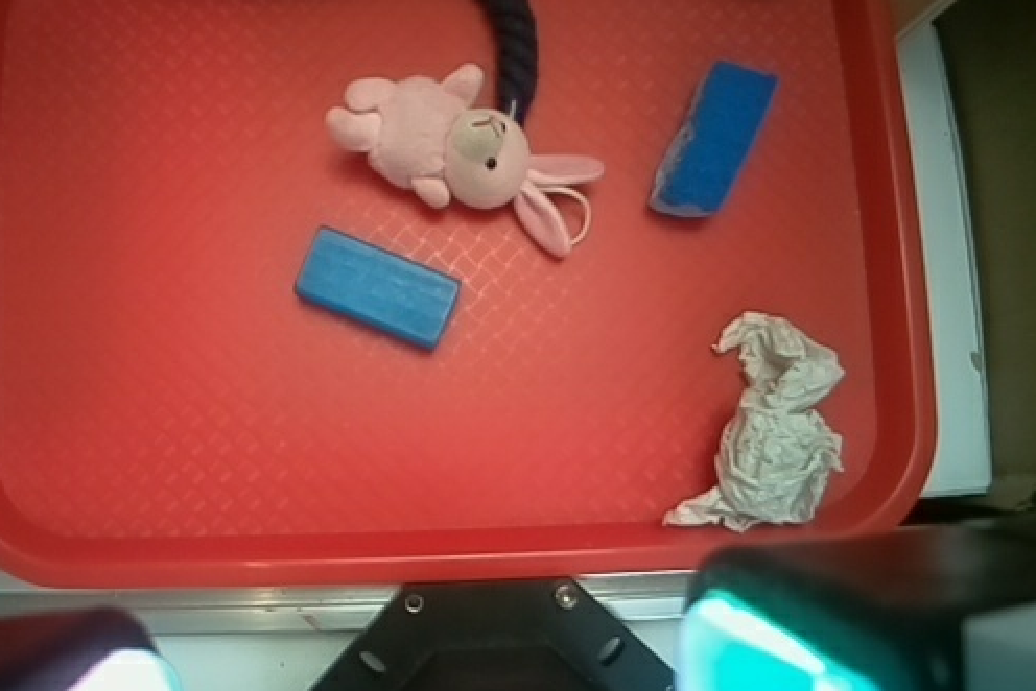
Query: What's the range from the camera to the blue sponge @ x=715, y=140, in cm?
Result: Looks like 28.7 centimetres.
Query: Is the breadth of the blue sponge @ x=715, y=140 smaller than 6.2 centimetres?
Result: Yes.
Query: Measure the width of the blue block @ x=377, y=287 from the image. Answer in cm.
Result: The blue block @ x=377, y=287: about 3.1 centimetres.
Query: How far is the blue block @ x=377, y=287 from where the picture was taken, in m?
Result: 0.285 metres or so.
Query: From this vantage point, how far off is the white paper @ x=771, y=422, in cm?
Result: Roughly 27.7 centimetres.
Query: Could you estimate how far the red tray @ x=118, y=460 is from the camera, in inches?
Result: Close to 11.4 inches.
